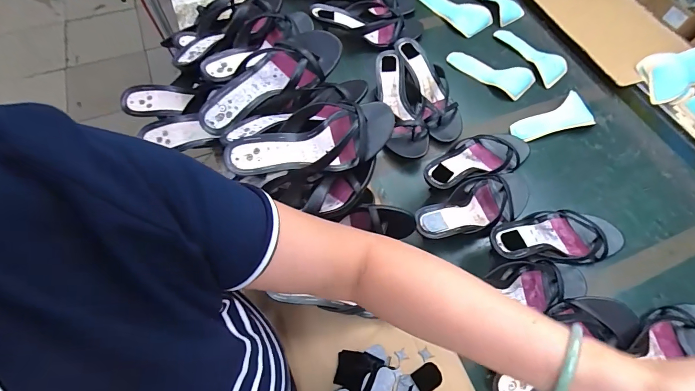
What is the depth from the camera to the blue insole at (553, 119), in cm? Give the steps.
Edges: (509, 132), (590, 111)
Real size across the view ≈ 16.7 cm
Size in pixels = √((590 - 509)² + (132 - 111)²) = 84 px
Focal length ≈ 340 px
Distance from the camera = focal length · real size / size in pixels = 340 · 16.7 / 84 = 67.6 cm
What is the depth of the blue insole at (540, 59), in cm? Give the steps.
Edges: (498, 29), (554, 85)
Real size across the view ≈ 18.2 cm
Size in pixels = √((554 - 498)² + (85 - 29)²) = 79 px
Distance from the camera = focal length · real size / size in pixels = 340 · 18.2 / 79 = 78.3 cm
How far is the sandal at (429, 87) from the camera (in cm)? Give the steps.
Edges: (409, 38), (452, 141)
Real size across the view ≈ 22.6 cm
Size in pixels = √((452 - 409)² + (141 - 38)²) = 112 px
Distance from the camera = focal length · real size / size in pixels = 340 · 22.6 / 112 = 68.6 cm
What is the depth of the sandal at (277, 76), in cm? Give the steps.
Edges: (198, 114), (340, 41)
Real size across the view ≈ 24.1 cm
Size in pixels = √((340 - 198)² + (114 - 41)²) = 160 px
Distance from the camera = focal length · real size / size in pixels = 340 · 24.1 / 160 = 51.2 cm
